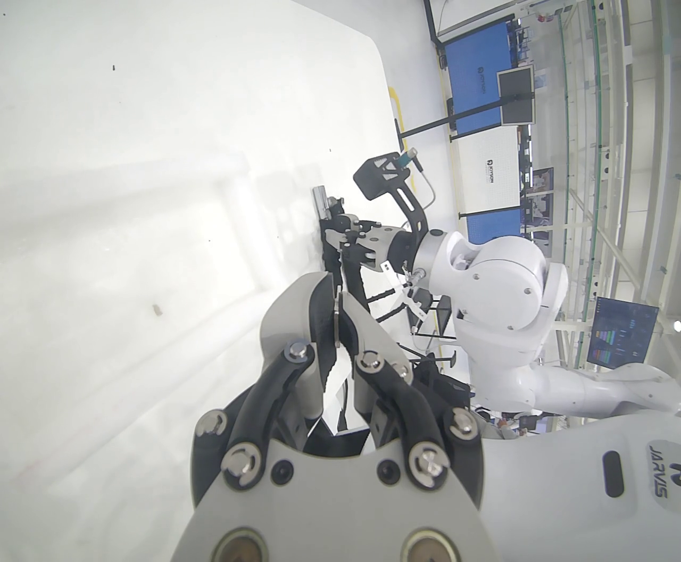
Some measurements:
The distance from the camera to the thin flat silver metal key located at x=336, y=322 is 0.12 metres.
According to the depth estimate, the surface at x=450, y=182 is 4.01 metres from the camera.
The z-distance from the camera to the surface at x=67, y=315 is 0.16 metres.
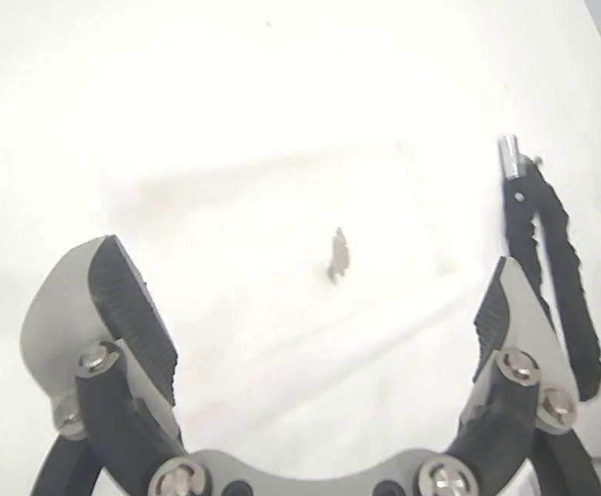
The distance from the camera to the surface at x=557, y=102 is 0.47 metres.
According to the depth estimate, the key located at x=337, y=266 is 0.27 metres from the camera.
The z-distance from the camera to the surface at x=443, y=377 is 0.31 metres.
